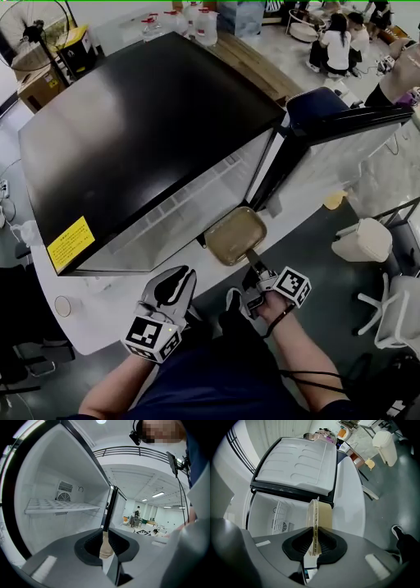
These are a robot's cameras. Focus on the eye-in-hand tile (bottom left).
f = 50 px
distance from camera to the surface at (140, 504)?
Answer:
216.4 in
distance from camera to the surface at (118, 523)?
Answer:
21.3 in
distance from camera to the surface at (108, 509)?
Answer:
13.8 in
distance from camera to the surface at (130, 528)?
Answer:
127.3 in
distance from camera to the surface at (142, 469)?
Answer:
44.9 in
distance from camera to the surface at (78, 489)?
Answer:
13.2 in
